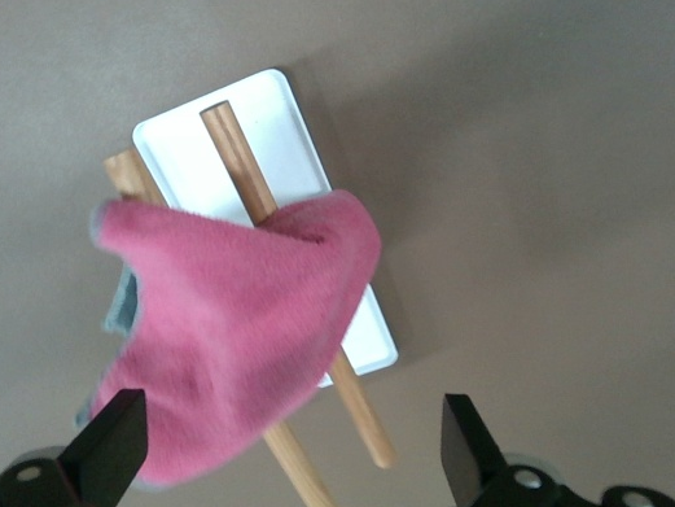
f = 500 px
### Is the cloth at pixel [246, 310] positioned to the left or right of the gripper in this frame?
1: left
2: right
1: left

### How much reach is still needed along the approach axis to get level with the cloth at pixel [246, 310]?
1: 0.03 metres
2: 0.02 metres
1: 0.03 metres

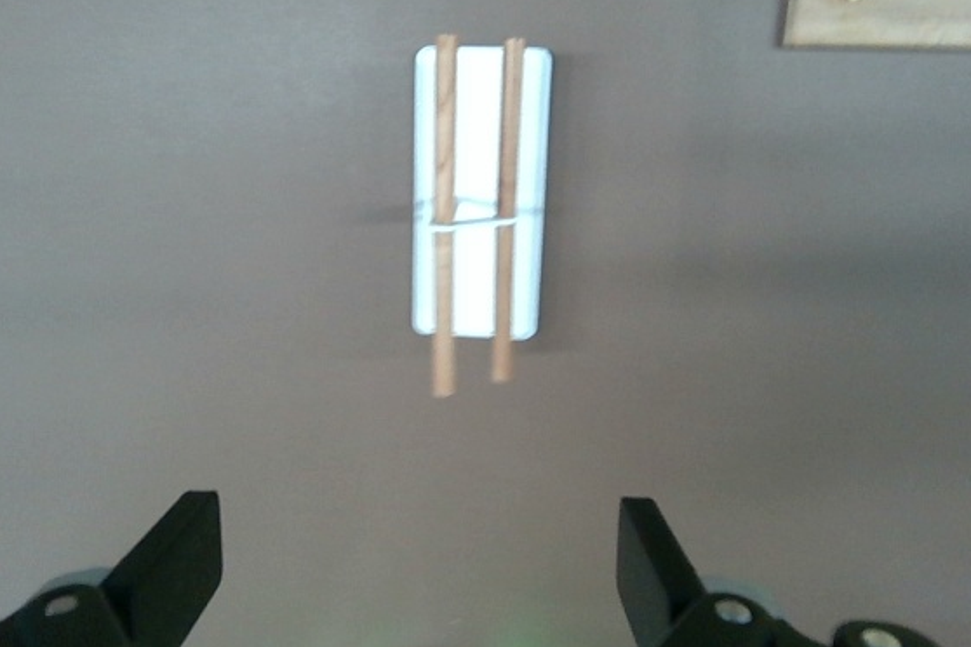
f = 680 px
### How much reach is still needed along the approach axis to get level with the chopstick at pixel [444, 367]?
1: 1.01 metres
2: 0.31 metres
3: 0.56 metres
2: 0.31 metres

